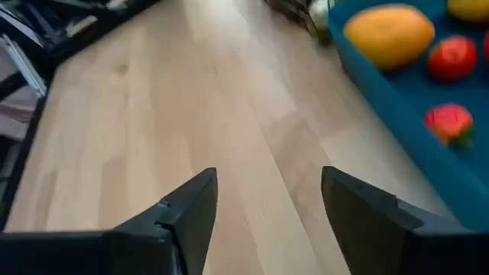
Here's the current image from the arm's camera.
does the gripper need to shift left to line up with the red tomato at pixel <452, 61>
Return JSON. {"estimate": false}
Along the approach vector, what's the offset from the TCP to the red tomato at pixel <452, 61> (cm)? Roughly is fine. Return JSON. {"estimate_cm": 12}
